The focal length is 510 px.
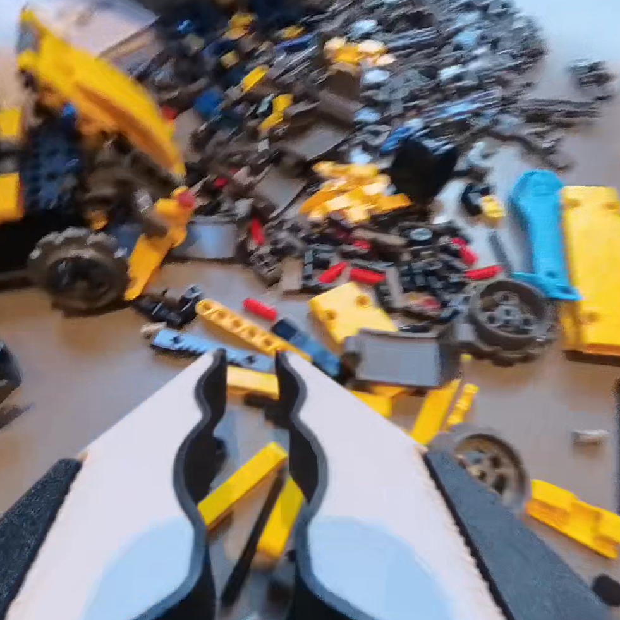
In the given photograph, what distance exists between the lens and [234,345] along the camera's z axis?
217mm

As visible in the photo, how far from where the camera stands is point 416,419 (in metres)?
0.193

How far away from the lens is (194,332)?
0.220m

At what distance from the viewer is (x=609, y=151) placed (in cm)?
31.3

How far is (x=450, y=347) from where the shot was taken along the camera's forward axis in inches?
7.80

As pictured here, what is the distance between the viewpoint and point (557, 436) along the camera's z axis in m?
0.200

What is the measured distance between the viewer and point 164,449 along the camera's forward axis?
0.091 meters

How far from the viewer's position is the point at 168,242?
24.3cm

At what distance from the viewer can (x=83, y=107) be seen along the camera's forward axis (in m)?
0.203
